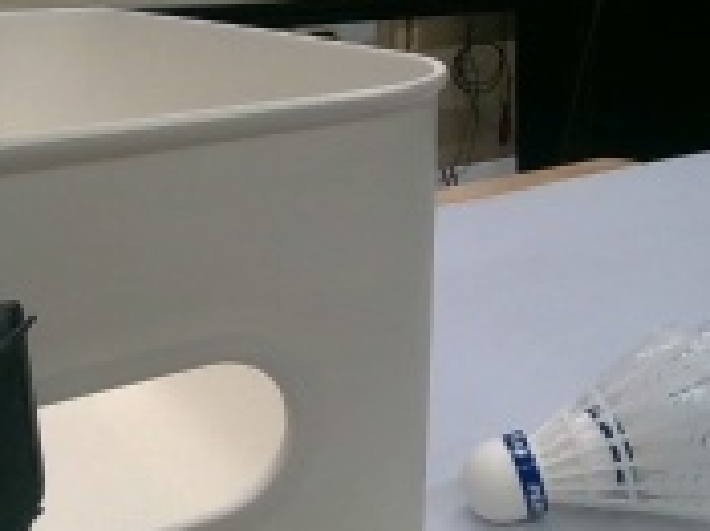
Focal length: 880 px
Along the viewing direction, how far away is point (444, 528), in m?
0.271
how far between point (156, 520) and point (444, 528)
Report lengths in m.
0.088
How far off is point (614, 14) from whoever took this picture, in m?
1.523
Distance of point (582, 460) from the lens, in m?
0.265
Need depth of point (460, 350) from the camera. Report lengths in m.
0.391
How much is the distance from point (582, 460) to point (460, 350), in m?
0.130
